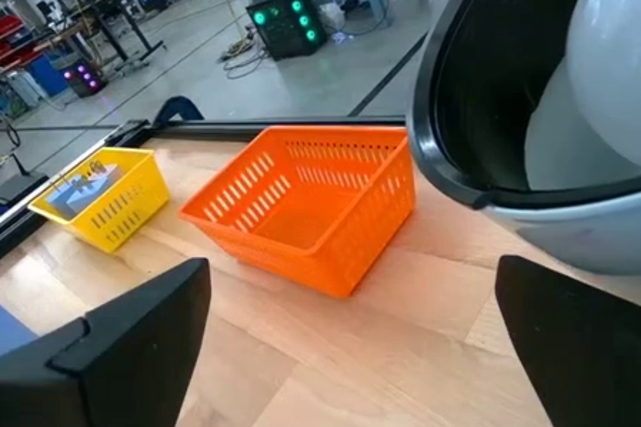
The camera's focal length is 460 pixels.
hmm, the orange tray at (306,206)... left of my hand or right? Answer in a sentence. Relative to the gripper, the orange tray at (306,206) is on the left.
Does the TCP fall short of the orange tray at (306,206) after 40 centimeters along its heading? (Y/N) N
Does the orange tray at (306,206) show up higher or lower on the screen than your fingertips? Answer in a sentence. The orange tray at (306,206) is higher in the picture.
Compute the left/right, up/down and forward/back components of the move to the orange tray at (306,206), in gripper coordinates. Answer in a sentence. The hand-frame displacement from the fingertips to the orange tray at (306,206) is 1.8 centimeters left, 8.3 centimeters down and 25.4 centimeters forward.
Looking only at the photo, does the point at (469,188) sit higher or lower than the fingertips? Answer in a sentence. In the photo, the point at (469,188) appears higher than the fingertips.
